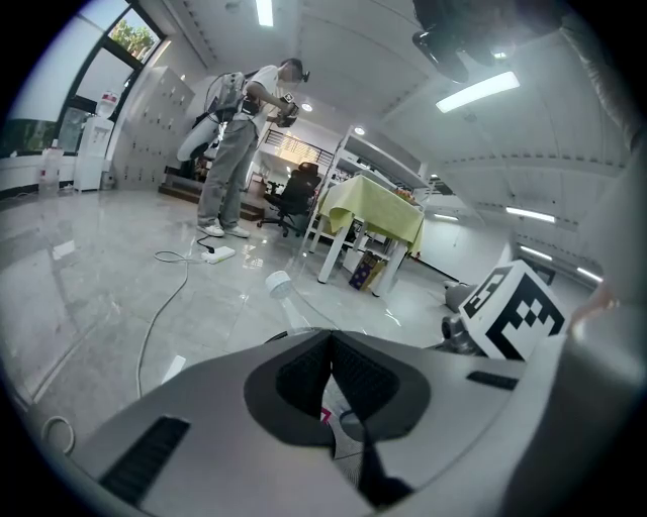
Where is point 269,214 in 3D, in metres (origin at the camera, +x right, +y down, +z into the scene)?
(-1.007, -0.779, 2.554)

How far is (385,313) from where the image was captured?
38.69 inches

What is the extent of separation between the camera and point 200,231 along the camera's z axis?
1.01 metres

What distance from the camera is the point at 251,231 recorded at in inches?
62.26

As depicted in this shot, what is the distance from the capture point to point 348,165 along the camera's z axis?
2.31m

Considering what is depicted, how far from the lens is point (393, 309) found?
1.09m

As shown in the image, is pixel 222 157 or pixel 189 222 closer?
pixel 222 157

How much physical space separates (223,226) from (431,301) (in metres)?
2.51

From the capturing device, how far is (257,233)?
1593mm

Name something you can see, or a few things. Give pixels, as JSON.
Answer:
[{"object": "pale scrap", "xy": [339, 423]}]

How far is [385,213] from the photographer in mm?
944

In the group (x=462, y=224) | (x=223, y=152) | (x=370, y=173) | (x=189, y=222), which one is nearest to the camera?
(x=223, y=152)

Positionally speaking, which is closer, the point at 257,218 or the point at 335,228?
the point at 335,228

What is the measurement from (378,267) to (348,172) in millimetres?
2301

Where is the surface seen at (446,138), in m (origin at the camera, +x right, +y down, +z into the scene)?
(2.324, -2.334, 2.052)

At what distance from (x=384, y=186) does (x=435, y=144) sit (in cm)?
170.1

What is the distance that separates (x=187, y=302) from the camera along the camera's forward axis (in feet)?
1.39

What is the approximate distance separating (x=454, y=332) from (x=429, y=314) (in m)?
1.51
